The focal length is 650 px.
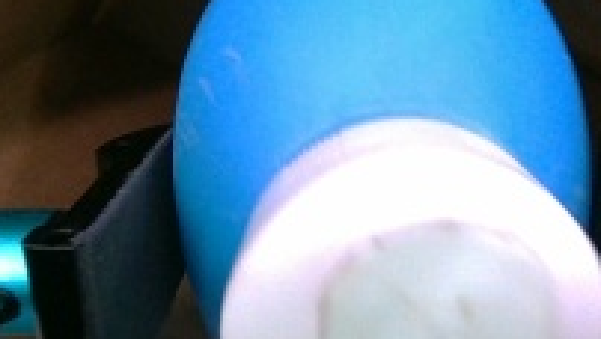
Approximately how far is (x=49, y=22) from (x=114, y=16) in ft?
0.206

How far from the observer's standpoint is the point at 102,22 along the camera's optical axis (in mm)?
231

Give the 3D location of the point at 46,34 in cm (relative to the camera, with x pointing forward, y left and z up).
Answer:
(17.6, 6.8, 3.7)

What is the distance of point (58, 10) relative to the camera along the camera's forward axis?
17.3 cm

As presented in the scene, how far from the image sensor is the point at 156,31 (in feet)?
0.769

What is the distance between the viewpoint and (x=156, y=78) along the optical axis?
0.220 metres

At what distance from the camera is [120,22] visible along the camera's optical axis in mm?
233

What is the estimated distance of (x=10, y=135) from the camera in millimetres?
136

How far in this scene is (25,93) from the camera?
0.155m

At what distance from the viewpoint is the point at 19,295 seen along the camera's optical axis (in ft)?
0.243

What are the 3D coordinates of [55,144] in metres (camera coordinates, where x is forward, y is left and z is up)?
(0.144, 0.054, 0.006)
